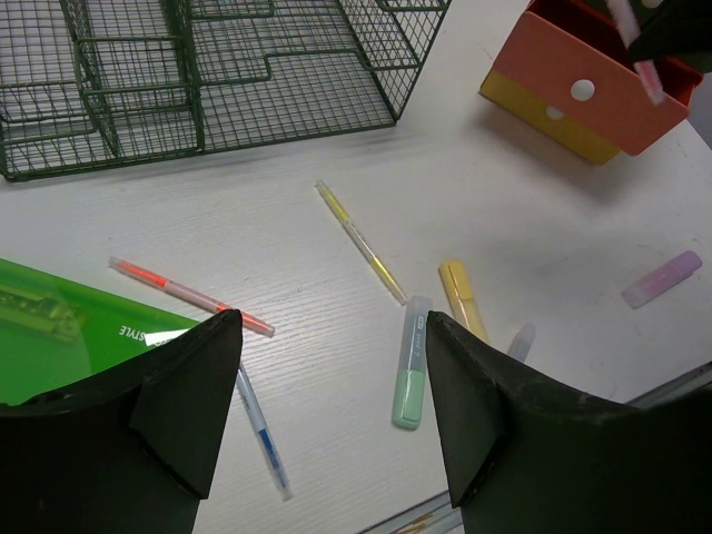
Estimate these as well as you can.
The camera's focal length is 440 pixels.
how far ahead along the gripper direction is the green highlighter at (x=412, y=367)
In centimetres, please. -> 9.5 centimetres
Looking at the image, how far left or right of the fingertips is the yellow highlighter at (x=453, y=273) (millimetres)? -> right 107 millimetres
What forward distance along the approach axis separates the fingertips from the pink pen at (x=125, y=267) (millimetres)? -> 157 millimetres
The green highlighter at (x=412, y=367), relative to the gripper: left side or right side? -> right
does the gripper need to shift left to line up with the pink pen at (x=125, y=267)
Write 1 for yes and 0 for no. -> 1
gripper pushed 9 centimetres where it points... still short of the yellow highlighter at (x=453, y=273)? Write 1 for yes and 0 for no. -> 1
